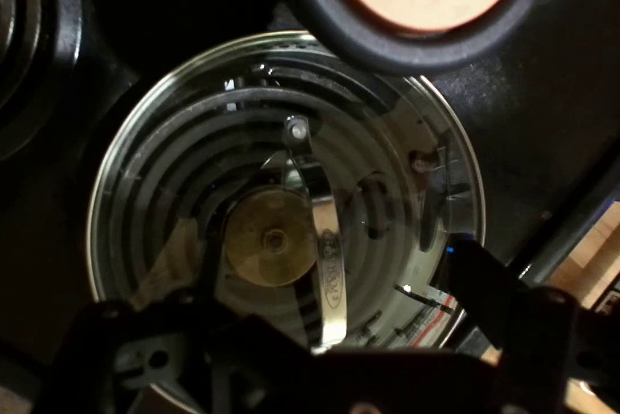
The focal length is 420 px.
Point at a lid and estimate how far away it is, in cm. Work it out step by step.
Position in the image: (278, 168)
Endpoints: (111, 144), (483, 232)
Size in the image = sqrt((483 - 111)^2 + (232 - 144)^2) = 382 px
Actual size: about 22.1 cm
Depth = focal length * actual size / size in the image = 420 * 22.1 / 382 = 24.3 cm
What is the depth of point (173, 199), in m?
0.247
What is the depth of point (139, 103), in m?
0.222
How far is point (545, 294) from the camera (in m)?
0.116
